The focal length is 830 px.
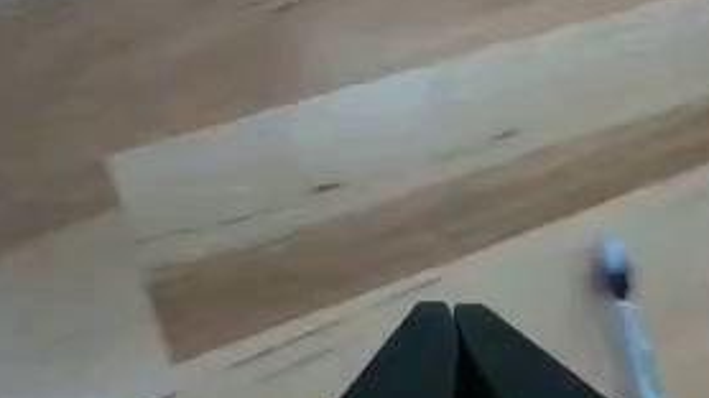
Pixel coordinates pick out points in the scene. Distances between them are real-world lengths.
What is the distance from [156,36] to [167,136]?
0.017 m

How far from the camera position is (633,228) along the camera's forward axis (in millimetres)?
183

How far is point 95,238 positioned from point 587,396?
0.095 metres

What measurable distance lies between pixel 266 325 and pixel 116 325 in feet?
0.089

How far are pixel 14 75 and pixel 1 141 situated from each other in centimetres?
1.1

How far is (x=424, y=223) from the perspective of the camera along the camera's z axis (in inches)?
6.48

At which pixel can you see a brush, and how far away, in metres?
[631,330], 0.185 metres

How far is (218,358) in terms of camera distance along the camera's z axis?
0.508 feet

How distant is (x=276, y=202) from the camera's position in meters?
0.154

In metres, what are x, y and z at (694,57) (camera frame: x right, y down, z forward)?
(0.076, -0.032, 0.181)

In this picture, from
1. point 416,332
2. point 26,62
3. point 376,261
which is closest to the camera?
point 416,332

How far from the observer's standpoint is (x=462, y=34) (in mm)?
161

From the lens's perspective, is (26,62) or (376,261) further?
(376,261)

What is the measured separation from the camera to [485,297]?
0.566ft

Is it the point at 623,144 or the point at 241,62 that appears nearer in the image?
the point at 241,62

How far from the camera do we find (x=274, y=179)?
0.501 feet

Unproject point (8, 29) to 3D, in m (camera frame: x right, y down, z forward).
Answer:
(-0.055, -0.027, 0.134)

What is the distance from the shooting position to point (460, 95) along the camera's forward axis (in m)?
0.163
